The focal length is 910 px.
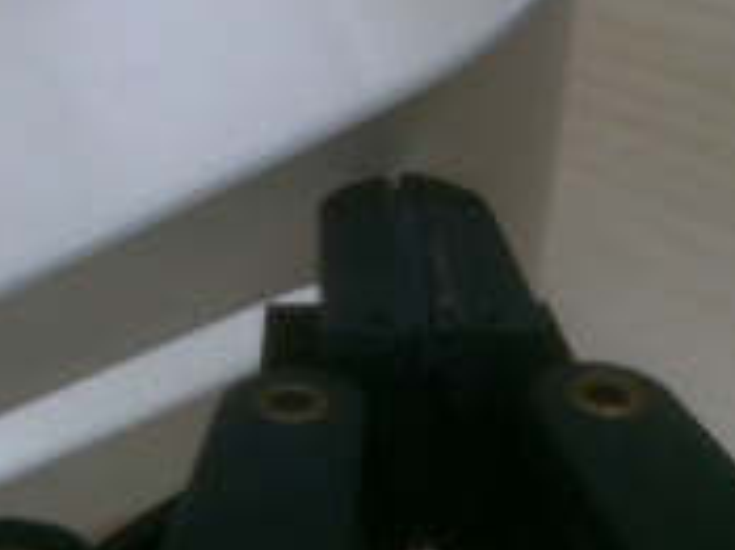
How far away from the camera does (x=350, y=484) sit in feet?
0.210

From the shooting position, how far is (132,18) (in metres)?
0.268

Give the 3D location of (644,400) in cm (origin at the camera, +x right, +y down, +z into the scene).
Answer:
(2.1, 1.0, 7.3)

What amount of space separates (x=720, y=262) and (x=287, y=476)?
0.185 meters

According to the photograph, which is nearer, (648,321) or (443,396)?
(443,396)

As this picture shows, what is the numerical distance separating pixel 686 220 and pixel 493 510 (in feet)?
0.548

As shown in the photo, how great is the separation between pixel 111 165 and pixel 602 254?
0.450 ft

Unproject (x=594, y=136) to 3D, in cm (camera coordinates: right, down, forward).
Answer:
(5.9, -3.6, 24.0)

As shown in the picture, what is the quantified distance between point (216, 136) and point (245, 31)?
0.033 metres

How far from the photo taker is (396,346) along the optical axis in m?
0.079

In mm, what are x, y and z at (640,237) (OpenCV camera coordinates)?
(67, -10, 230)

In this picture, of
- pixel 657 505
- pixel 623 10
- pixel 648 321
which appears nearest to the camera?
pixel 657 505

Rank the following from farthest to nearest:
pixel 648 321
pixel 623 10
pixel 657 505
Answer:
pixel 623 10 > pixel 648 321 > pixel 657 505

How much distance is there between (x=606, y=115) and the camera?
0.241 metres

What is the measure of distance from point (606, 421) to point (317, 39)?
0.670ft

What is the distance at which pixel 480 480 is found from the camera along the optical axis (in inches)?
3.16

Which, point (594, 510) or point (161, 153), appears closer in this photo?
point (594, 510)

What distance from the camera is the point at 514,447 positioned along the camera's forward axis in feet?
0.258

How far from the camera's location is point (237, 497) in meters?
0.063

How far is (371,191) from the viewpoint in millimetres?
105

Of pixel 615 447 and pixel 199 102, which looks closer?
pixel 615 447

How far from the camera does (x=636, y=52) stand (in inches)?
9.64
